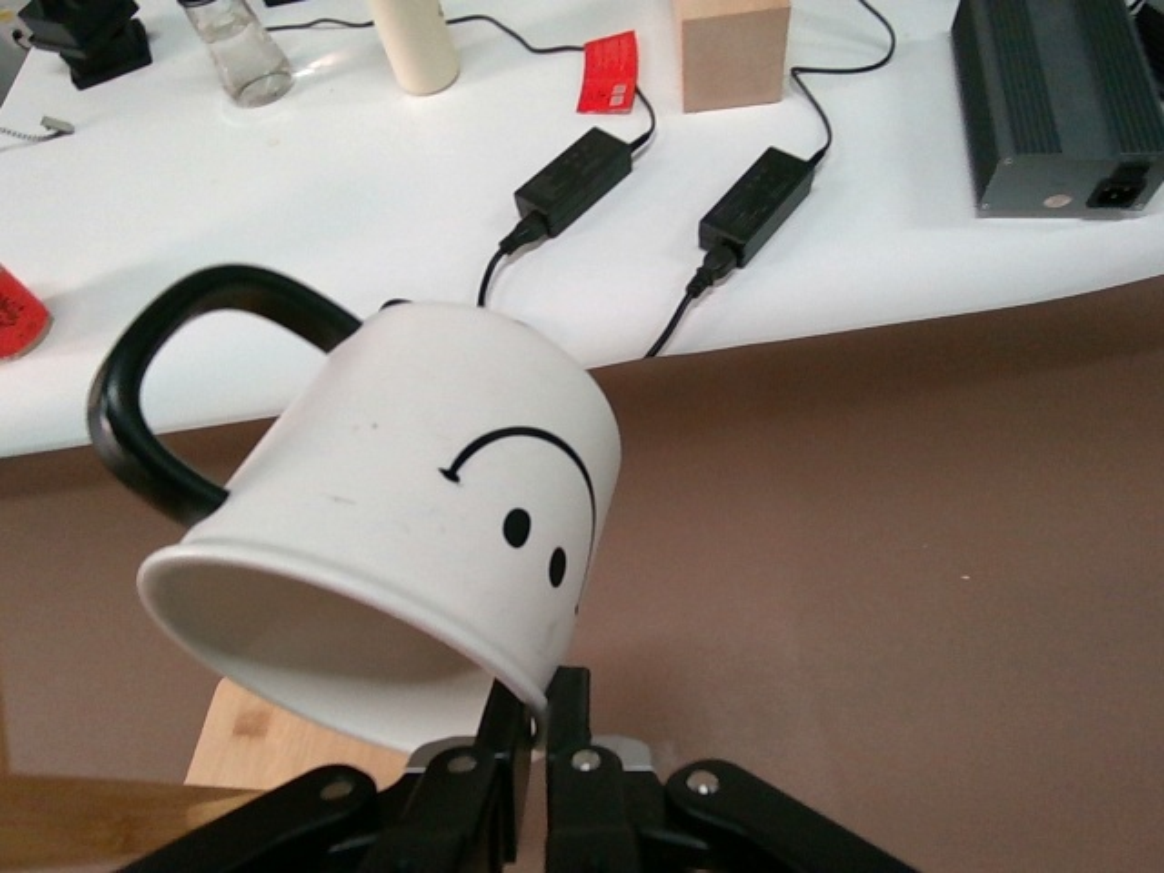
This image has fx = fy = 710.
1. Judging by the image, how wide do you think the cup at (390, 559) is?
0.101 m
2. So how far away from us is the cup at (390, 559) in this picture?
0.120 m
